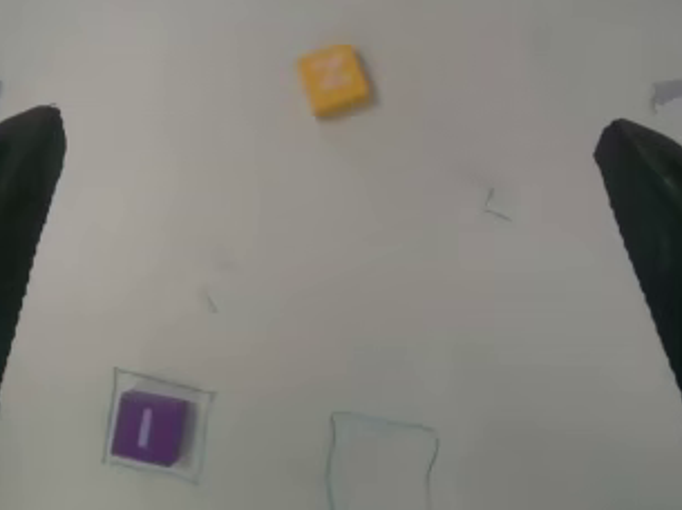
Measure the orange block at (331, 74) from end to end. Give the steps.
Physical span: about 3.1 cm
Opposite edges: (323, 51), (344, 107)
Span in the image = sqrt((344 - 323)^2 + (107 - 51)^2) = 60 px
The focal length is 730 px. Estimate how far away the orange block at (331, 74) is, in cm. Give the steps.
Distance = focal length * physical span / span in the image = 730 * 3.1 / 60 = 37.7 cm
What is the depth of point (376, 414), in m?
0.346
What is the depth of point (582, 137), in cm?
35.8
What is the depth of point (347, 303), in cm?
35.7
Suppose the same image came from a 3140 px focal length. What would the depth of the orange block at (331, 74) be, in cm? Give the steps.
Distance = focal length * physical span / span in the image = 3140 * 3.1 / 60 = 162.2 cm
